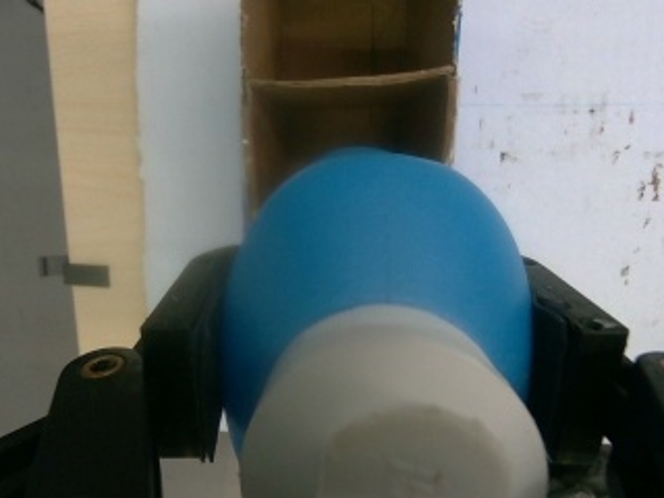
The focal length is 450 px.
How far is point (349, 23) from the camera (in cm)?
35.2
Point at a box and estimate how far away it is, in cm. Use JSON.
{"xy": [347, 59], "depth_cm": 35.7}
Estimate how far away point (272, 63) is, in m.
0.309
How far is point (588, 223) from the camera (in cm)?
37.5
